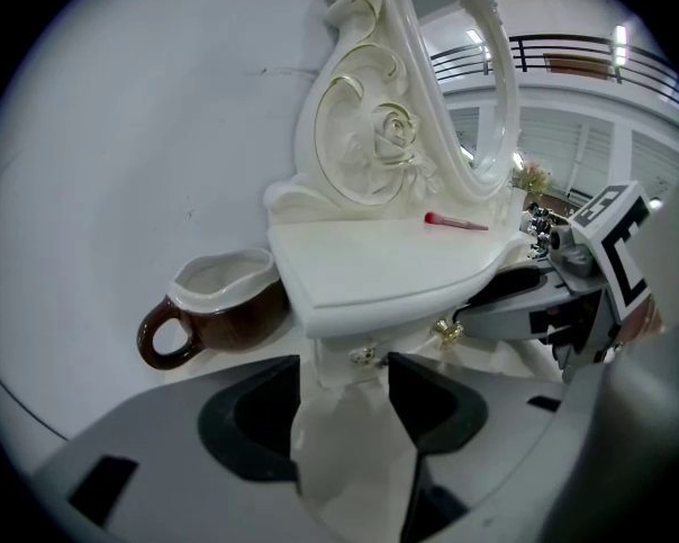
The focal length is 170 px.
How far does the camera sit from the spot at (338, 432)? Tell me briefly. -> The distance from the camera to the spot at (338, 432) is 8.4 centimeters.
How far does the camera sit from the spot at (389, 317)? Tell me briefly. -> The distance from the camera to the spot at (389, 317) is 6.1 centimeters.
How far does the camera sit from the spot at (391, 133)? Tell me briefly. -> The distance from the camera to the spot at (391, 133) is 13.3 centimeters.
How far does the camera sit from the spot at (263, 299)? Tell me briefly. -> The distance from the camera to the spot at (263, 299) is 12.1 centimeters.
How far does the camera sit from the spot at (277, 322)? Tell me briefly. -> The distance from the camera to the spot at (277, 322) is 15.0 centimeters.
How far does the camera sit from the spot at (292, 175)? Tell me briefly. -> The distance from the camera to the spot at (292, 175) is 15.6 centimeters.
